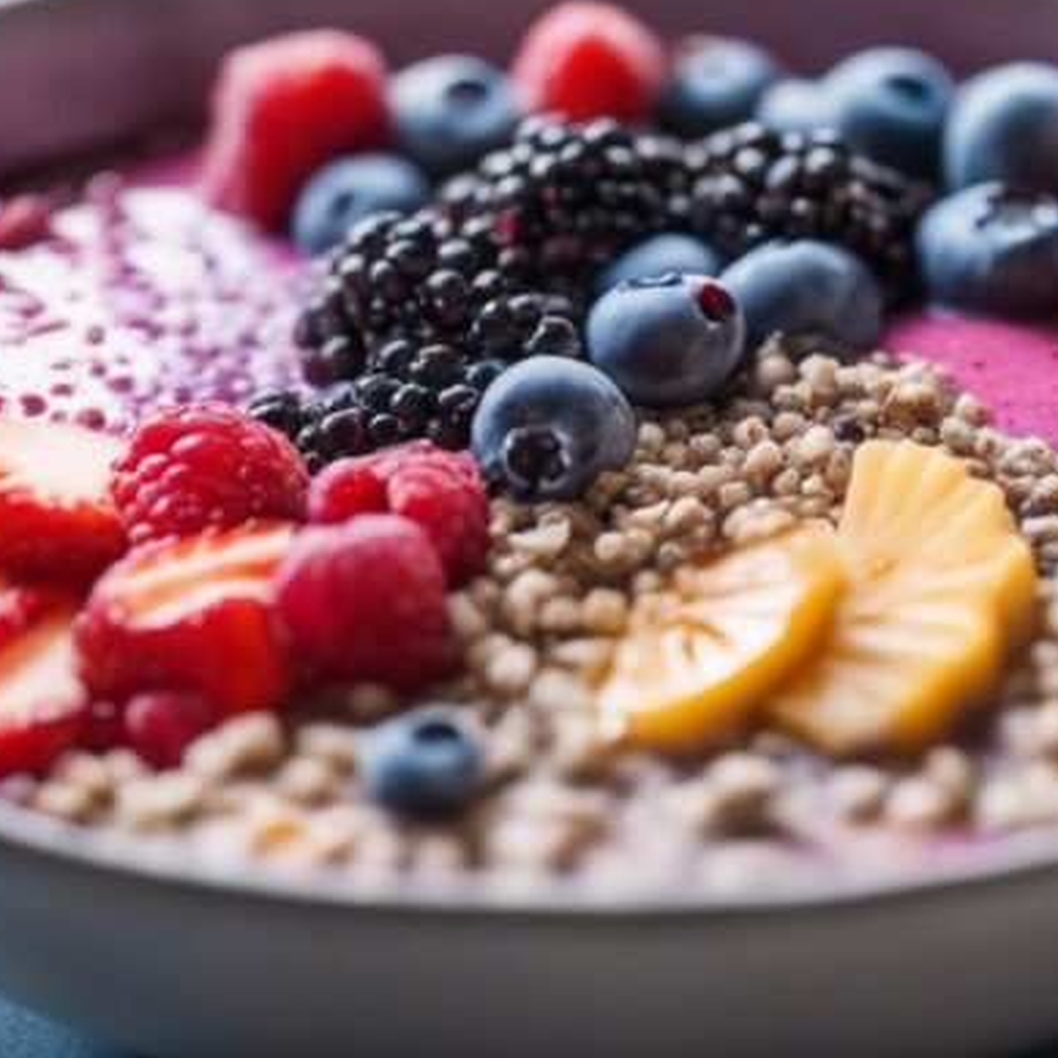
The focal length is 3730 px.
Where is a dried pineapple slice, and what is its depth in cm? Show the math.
Location: (914, 606)
Edge pixels: (860, 751), (963, 467)
Size in pixels = sqrt((963 - 860)^2 + (751 - 467)^2) = 302 px
Physical size ≈ 2.7 cm
Distance = focal length * physical size / size in pixels = 3730 * 2.7 / 302 = 33.3 cm
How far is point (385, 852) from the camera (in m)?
0.306
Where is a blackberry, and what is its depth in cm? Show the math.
Location: (573, 192)
Edge pixels: (443, 205), (688, 181)
Size in pixels = sqrt((688 - 443)^2 + (205 - 181)^2) = 246 px
Physical size ≈ 2.5 cm
Distance = focal length * physical size / size in pixels = 3730 * 2.5 / 246 = 37.9 cm
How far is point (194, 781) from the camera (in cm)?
31.6
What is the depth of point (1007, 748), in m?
0.320
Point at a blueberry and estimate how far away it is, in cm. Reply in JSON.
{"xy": [1004, 252], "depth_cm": 38.2}
